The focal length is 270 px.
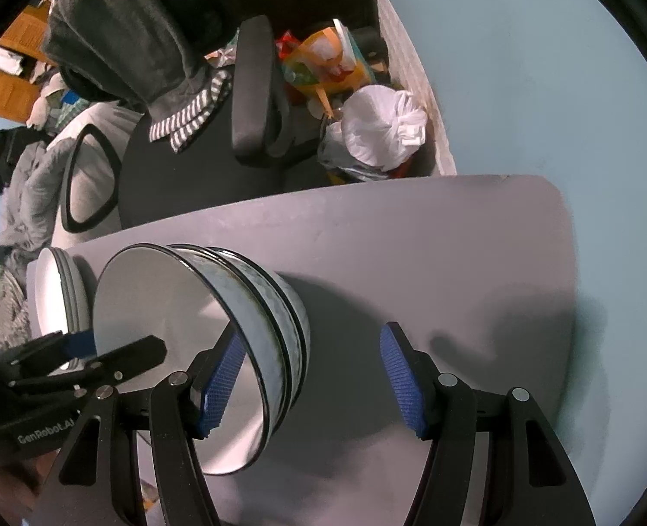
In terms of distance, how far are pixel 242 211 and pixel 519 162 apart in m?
0.252

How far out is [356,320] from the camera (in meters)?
0.167

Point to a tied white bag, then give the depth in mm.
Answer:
(382, 128), 468 mm

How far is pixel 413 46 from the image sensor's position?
0.399 meters

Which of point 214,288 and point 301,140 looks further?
point 301,140

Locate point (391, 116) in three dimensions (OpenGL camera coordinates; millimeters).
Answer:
(132, 279, -446)

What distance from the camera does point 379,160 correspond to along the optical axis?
51.8cm

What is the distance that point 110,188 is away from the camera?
2.522ft

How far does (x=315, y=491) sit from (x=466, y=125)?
46.9 centimetres

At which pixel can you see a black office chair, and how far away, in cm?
[187,167], 45.9 cm

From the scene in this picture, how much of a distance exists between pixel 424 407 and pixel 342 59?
0.676 meters

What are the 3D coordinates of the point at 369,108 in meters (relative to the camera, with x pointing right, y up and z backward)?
(0.093, 0.311, -0.468)

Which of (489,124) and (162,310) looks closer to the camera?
(162,310)

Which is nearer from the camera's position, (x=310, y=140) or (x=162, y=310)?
(x=162, y=310)

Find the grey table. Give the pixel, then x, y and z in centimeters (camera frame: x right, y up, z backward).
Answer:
(412, 240), at (5.5, 1.4, -15.8)

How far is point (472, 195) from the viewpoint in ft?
0.486

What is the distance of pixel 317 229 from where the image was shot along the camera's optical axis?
173 mm

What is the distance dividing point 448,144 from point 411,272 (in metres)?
0.359

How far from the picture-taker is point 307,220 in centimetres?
17.4

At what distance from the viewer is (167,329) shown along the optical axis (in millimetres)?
140
